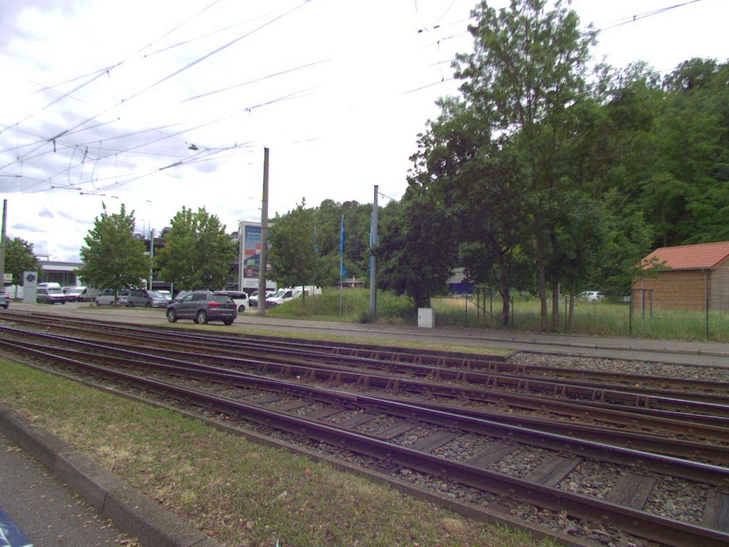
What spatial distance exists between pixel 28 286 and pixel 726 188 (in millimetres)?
78044

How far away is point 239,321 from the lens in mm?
22380

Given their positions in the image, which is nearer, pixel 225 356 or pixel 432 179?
pixel 225 356

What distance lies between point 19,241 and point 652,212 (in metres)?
73.4

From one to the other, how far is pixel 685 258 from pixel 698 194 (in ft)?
74.9

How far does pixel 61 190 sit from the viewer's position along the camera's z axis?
1987 cm

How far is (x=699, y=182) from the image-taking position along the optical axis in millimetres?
50804

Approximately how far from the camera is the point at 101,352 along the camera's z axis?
1189 cm

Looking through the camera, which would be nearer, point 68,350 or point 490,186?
point 68,350

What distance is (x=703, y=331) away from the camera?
18.9 m

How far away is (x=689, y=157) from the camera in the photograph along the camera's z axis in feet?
169

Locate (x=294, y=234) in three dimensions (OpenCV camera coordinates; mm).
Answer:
(-4454, -2443, 29832)

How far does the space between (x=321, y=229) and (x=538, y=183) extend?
46.6ft

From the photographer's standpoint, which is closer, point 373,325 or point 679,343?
point 679,343

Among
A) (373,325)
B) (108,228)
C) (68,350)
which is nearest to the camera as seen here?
(68,350)

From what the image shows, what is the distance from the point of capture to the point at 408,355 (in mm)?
11451

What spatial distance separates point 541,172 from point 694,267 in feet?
54.5

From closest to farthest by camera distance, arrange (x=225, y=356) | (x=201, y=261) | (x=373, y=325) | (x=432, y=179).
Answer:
1. (x=225, y=356)
2. (x=432, y=179)
3. (x=373, y=325)
4. (x=201, y=261)

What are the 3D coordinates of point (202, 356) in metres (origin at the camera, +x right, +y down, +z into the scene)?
(-3.71, 1.86, 10.65)

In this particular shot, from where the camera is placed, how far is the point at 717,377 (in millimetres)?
9298

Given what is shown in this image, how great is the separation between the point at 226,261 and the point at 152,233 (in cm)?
2686

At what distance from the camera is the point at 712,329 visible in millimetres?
18829

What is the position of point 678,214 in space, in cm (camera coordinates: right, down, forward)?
(3346, -615, 5052)
